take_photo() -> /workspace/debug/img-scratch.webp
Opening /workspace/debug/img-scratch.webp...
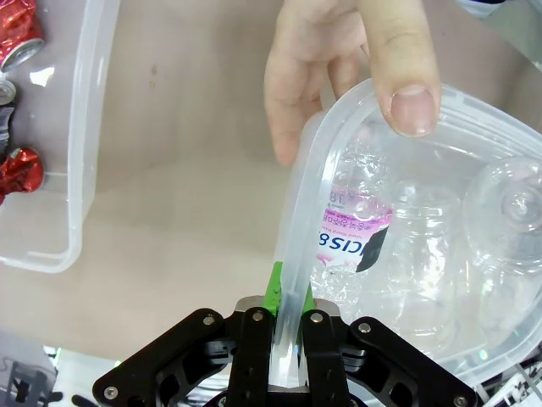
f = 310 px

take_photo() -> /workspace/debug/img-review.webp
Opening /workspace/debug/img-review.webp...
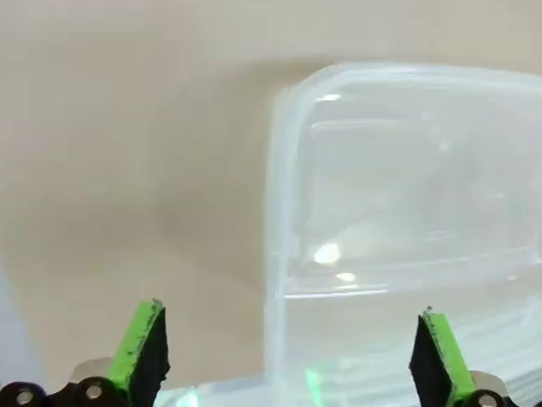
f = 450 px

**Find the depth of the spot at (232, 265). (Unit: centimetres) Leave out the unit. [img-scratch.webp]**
35.4

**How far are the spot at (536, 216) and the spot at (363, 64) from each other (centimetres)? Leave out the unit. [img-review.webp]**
23.5

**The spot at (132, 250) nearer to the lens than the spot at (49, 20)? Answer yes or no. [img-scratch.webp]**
No

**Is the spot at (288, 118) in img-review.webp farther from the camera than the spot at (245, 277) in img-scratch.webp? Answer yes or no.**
No

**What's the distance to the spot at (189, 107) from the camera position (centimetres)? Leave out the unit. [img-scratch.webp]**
27.2

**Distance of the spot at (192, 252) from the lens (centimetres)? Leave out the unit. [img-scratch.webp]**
33.9

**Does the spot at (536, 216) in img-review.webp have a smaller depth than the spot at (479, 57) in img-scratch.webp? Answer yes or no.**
No

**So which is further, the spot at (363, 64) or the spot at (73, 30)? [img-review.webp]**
spot at (363, 64)

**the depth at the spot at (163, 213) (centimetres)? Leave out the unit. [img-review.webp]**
30.4

